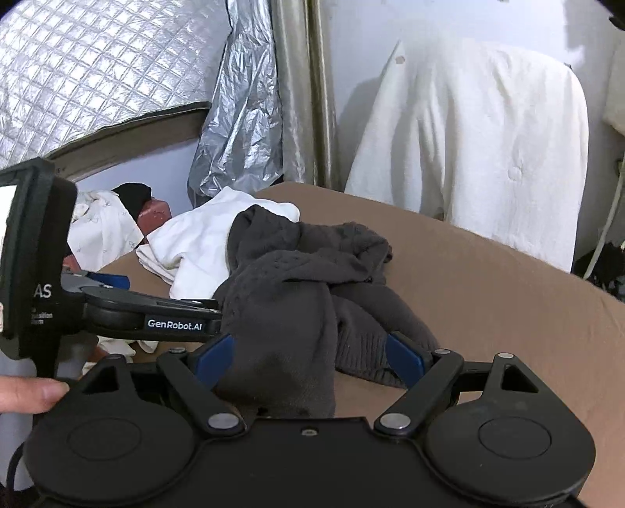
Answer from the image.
[request] I'm trying to tell which is farther from the camera, point [543, 361] or point [369, 168]. Answer in a sentence.
[reply] Point [369, 168] is the more distant one.
[request] What distance separates point [381, 165] from the camera? Tell me briefly.
[reply] About 98.6 centimeters.
[request] What's nearer the camera in this picture, point [398, 437] or point [427, 47]? Answer in a sentence.
[reply] Point [398, 437] is closer.
[request] How far from the camera would you say point [336, 329] is? Tell me briefly.
[reply] 34.0 centimeters.
[request] What distance is point [265, 163] from the camera at? Answer in a sentence.
[reply] Point [265, 163] sits about 122.2 centimeters away.
[request] In three-dimensional space, how far apart are point [336, 329] and point [265, 163]? Answer in a sentence.
[reply] I get 106.8 centimeters.
